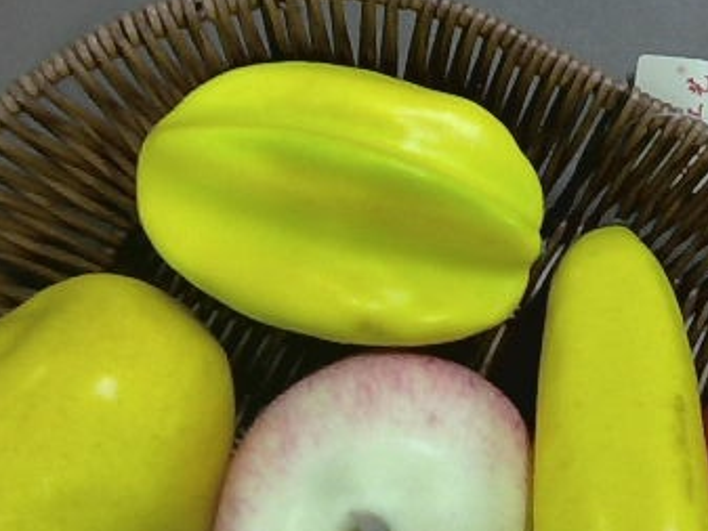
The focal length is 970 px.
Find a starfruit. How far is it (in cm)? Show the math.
Location: (358, 206)
Edges: (141, 150), (537, 255)
Size in pixels = √((537 - 141)² + (255 - 150)²) = 410 px
Actual size ≈ 10.2 cm
Depth = focal length · actual size / size in pixels = 970 · 10.2 / 410 = 24.1 cm
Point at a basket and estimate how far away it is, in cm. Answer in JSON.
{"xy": [22, 206], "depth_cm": 26.2}
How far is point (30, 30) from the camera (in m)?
0.297
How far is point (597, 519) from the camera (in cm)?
20.6
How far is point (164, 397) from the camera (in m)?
0.221
